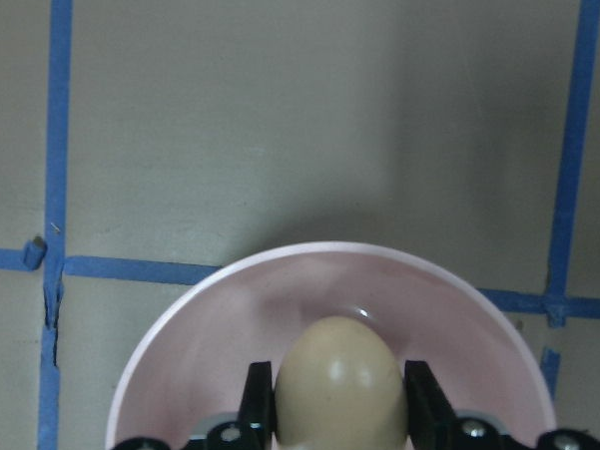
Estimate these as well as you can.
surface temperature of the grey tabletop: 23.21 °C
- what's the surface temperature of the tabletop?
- the tabletop is at 23.21 °C.
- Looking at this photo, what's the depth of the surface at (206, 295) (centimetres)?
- It's roughly 16.7cm from the lens.
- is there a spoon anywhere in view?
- no, there's no spoon to be seen.
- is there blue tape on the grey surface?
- yes, several strips of it.
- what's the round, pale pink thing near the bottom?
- it's a bowl.
